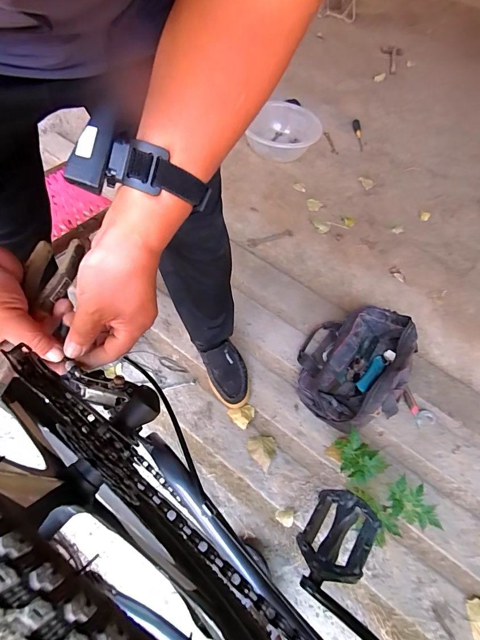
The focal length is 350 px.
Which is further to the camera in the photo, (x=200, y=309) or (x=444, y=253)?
(x=444, y=253)

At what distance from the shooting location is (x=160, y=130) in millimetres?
266

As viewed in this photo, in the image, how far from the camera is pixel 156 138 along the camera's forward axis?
270 millimetres

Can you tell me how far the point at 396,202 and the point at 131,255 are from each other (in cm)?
140.8

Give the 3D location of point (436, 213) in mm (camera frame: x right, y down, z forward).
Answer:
(750, -409, 1324)

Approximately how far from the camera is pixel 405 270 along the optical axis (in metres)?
1.161

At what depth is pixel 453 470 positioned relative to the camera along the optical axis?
2.623 ft

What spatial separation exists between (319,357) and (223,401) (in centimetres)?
27.9

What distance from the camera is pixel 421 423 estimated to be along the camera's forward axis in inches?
33.86

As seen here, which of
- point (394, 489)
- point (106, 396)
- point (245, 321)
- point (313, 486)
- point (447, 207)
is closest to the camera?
point (106, 396)

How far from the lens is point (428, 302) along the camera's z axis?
1.071 m

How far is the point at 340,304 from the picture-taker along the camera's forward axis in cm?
104.6

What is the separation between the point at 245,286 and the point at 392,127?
50.46 inches

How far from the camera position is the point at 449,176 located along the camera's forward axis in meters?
1.508

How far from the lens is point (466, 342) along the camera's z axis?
3.343 feet

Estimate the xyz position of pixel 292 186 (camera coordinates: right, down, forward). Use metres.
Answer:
(0.213, -0.543, 1.406)

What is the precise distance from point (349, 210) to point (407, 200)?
0.274 metres

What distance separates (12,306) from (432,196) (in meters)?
1.555

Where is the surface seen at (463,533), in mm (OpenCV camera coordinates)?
(470, 448, 727)

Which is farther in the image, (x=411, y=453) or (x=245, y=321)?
(x=245, y=321)

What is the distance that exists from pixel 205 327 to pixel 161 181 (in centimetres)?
54.6

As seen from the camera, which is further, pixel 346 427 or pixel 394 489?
pixel 346 427

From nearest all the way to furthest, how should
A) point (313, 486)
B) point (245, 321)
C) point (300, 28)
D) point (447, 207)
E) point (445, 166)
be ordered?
point (300, 28) < point (313, 486) < point (245, 321) < point (447, 207) < point (445, 166)
